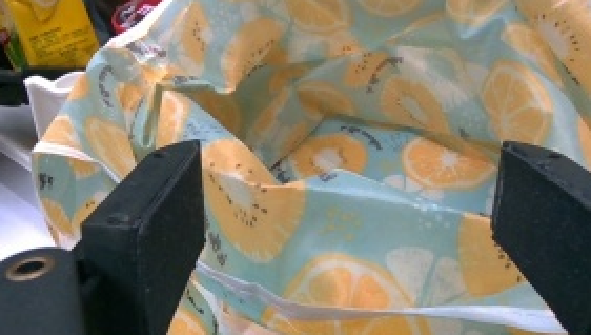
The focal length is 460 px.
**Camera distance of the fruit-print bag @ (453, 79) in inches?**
9.0 inches

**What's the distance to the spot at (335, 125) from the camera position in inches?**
11.6 inches

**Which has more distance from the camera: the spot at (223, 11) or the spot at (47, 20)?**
the spot at (47, 20)

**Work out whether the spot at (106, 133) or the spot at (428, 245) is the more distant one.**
the spot at (106, 133)

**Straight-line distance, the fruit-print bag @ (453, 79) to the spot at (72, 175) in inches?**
7.0 inches

